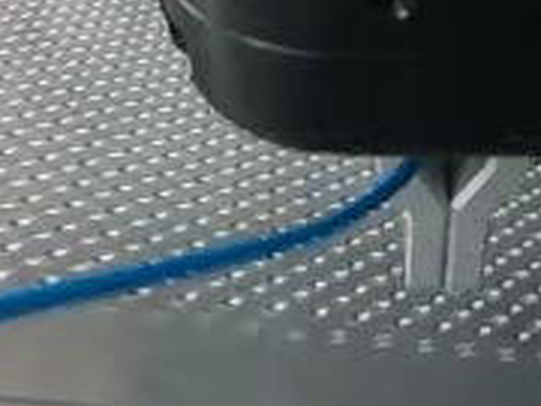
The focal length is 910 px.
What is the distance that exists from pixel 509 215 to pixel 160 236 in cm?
20.4

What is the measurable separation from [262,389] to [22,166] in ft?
0.620

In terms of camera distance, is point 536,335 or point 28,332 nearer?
point 28,332

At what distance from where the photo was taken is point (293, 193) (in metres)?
0.499

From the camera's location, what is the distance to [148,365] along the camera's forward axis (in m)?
0.375

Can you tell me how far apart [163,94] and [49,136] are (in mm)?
87

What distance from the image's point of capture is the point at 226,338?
395 millimetres

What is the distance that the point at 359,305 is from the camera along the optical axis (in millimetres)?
427

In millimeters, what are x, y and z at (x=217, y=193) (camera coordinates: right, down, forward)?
(-27, -5, 487)

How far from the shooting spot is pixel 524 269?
474 mm

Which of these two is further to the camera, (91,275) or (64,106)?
(64,106)

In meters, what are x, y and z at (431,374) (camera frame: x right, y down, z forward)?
(0.070, 0.075, 0.394)

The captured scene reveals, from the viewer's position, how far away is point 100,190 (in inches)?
18.63

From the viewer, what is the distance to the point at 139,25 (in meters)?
0.652

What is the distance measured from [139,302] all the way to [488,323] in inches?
6.43

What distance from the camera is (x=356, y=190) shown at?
1.688 feet

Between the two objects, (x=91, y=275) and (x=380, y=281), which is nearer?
(x=91, y=275)

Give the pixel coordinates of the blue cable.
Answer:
(103, 281)
